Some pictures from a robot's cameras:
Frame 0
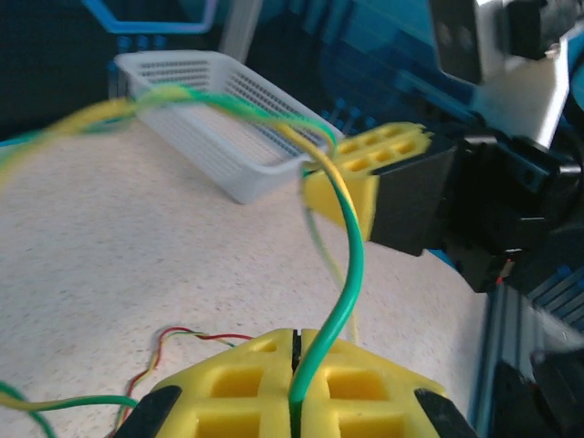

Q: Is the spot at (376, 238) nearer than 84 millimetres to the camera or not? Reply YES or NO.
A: NO.
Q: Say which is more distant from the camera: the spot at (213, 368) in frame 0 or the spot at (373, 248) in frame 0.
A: The spot at (373, 248) in frame 0.
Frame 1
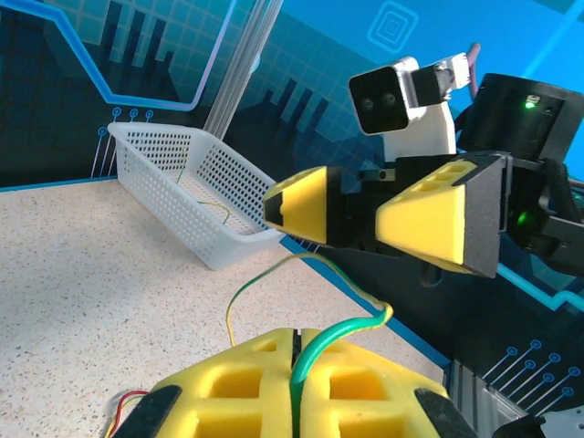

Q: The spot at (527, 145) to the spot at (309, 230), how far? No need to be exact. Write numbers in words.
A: One hundred sixty-two millimetres.
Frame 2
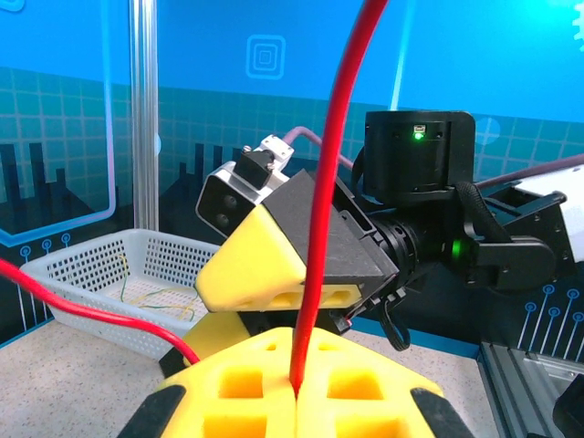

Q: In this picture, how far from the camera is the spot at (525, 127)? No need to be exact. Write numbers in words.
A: Five hundred sixty-seven millimetres.
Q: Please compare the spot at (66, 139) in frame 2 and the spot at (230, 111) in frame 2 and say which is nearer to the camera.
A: The spot at (66, 139) in frame 2.
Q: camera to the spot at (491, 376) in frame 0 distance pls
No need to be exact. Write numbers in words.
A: Four hundred ninety-nine millimetres.
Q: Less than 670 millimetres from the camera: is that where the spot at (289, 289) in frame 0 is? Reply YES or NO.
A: YES.
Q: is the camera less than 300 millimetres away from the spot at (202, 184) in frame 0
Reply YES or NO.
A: NO.
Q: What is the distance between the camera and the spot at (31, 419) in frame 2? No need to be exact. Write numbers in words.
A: Four hundred thirteen millimetres.
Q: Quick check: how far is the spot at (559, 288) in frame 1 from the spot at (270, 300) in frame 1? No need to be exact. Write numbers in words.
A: Five hundred ten millimetres.
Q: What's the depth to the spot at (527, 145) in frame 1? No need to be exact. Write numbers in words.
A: Two hundred forty-three millimetres.
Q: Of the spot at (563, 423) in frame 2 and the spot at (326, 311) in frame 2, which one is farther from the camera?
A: The spot at (563, 423) in frame 2.
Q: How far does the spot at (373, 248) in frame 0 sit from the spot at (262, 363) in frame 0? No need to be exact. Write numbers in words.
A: Five hundred sixty-eight millimetres.
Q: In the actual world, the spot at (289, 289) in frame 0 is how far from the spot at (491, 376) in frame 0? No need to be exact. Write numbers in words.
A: Three hundred thirteen millimetres.
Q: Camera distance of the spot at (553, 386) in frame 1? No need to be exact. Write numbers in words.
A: Six hundred fifty-one millimetres.
